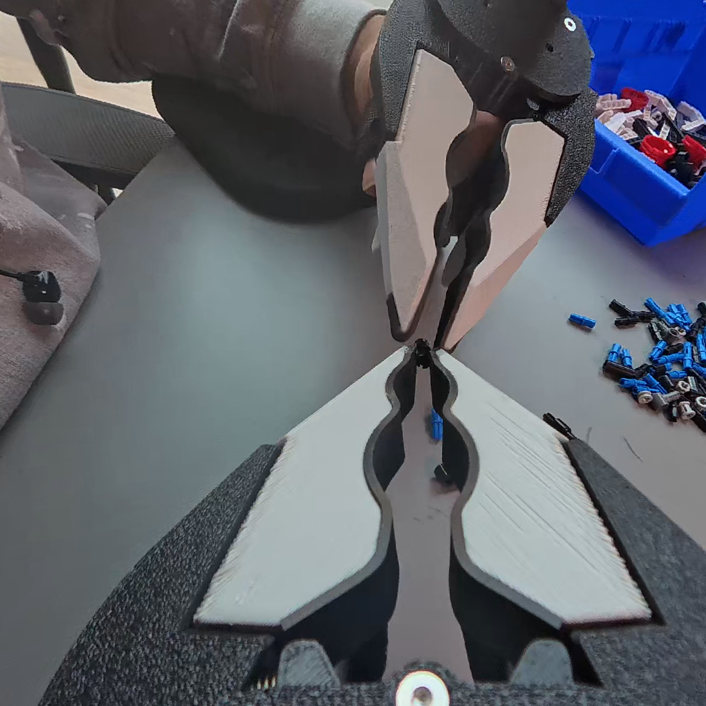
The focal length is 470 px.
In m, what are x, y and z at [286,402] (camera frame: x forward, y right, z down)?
(0.219, -0.028, 0.024)

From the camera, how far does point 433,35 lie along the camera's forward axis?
17.9 cm

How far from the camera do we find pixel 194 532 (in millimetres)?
79

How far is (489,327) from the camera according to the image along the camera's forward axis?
26.4 cm

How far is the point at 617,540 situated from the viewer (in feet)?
0.216

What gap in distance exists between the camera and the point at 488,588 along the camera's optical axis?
2.47 inches

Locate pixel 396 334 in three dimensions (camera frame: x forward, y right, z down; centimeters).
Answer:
(15.7, 1.6, -0.5)

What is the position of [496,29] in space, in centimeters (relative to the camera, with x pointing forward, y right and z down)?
(18.1, 5.6, -11.9)

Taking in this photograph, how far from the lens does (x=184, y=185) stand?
0.315 meters

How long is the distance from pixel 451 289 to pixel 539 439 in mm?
81

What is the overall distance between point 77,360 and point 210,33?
0.214 m

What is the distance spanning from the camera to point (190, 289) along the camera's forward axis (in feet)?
0.850

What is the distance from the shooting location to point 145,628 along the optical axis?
0.211ft

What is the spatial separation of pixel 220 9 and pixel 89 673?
1.122ft

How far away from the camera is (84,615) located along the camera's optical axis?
0.160m
